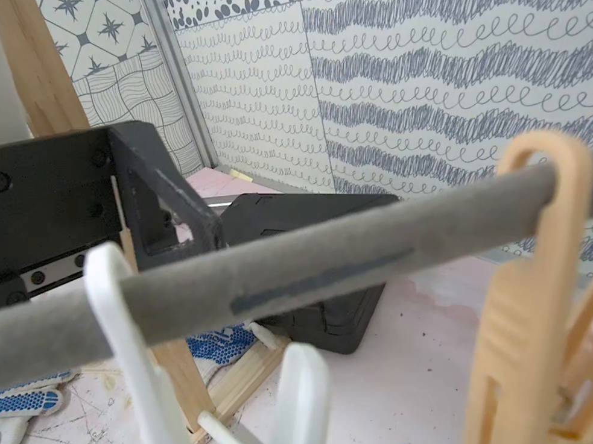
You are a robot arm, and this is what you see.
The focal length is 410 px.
Need the farther of point (102, 271) and point (402, 359) from the camera.
(1) point (402, 359) (2) point (102, 271)
-> (1)
Compared to point (382, 71), how much farther from the lens is point (242, 198)?
(1) 4.2 centimeters (2) 8.2 centimeters
-> (2)
What is the depth value of point (450, 74)?
(1) 223.6 centimeters (2) 43.9 centimeters (3) 75.5 centimeters (4) 129.9 centimeters
-> (2)
Which is closest to the camera between point (431, 121) and point (535, 112)?
(1) point (535, 112) (2) point (431, 121)
-> (1)
Taking depth into account, what's the distance between point (382, 71) and point (535, 112)?
(1) 9.6 centimeters (2) 16.1 centimeters
-> (2)
Could you work out the distance between point (431, 121) and point (242, 198)?
(1) 25.2 centimeters (2) 47.4 centimeters (3) 89.2 centimeters
-> (1)
